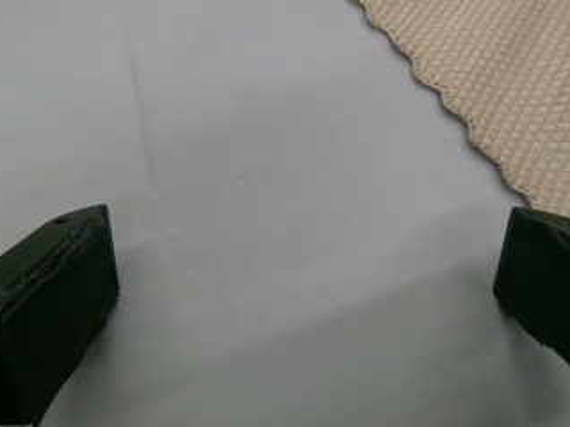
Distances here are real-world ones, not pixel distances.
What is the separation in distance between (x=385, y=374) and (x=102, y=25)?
180 millimetres

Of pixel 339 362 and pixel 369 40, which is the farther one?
pixel 369 40

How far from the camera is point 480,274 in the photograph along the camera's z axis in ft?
0.416

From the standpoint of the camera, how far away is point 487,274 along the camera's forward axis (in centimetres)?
12.6

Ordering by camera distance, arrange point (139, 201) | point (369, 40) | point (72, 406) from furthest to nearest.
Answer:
point (369, 40) → point (139, 201) → point (72, 406)

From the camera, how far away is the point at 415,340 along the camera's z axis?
0.122 meters

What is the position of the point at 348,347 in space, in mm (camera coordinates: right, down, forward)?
(19, 42, 121)

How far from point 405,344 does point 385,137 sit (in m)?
0.073

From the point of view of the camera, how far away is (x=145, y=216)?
13.5 cm

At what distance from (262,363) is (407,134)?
0.322 ft

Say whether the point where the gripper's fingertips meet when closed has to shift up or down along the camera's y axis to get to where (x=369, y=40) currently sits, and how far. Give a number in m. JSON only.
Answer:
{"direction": "up", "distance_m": 0.082}

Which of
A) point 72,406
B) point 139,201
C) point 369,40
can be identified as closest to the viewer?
point 72,406

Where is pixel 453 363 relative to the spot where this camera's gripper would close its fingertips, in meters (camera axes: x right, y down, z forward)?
(0.047, 0.038, 0.006)

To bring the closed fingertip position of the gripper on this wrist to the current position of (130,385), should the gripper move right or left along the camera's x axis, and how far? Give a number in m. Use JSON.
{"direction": "left", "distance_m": 0.050}

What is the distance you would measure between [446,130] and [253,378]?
113 millimetres

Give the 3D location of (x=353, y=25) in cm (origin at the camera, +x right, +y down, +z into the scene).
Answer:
(3.0, -8.2, 17.0)

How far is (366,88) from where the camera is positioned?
0.157 metres

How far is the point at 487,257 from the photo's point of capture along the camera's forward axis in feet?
0.423

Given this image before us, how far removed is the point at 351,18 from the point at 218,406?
0.161 metres

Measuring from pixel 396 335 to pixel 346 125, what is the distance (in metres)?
0.083

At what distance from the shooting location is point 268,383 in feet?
0.382

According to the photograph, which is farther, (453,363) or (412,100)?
(412,100)

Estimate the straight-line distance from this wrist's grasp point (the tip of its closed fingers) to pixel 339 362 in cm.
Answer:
4.1

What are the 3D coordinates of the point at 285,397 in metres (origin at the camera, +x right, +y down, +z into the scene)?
(0.000, 0.055, 0.115)

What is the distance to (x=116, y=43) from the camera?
16.5 cm

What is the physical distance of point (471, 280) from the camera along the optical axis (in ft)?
0.415
